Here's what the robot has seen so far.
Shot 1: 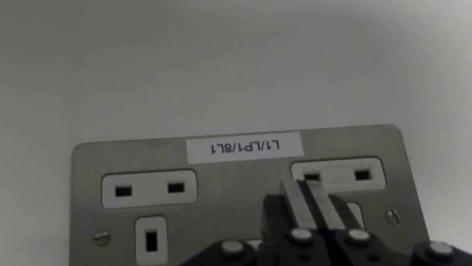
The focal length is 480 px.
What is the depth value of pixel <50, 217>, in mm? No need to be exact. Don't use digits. one hundred ninety-four millimetres
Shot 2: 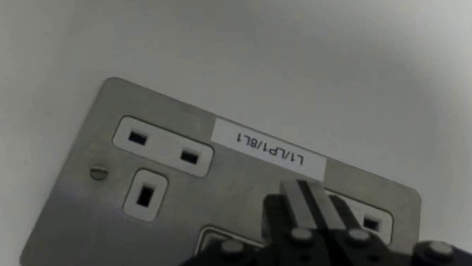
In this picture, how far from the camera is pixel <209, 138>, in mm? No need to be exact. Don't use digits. two hundred two millimetres
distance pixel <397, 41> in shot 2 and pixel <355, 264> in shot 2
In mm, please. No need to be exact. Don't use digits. one hundred seventy-two millimetres
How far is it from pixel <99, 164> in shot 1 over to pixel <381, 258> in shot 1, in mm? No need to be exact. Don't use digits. one hundred twenty-nine millimetres
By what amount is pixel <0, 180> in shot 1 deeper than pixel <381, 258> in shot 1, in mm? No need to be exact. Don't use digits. eighty millimetres
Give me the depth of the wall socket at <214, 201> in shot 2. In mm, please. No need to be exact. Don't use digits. one hundred eighty-nine millimetres
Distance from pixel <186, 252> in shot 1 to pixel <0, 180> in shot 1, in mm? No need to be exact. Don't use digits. eighty-five millimetres
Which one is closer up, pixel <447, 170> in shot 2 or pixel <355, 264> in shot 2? pixel <355, 264> in shot 2
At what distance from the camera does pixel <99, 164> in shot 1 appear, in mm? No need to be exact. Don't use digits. two hundred five millimetres
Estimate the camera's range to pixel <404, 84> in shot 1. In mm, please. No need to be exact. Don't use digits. two hundred thirty-four millimetres
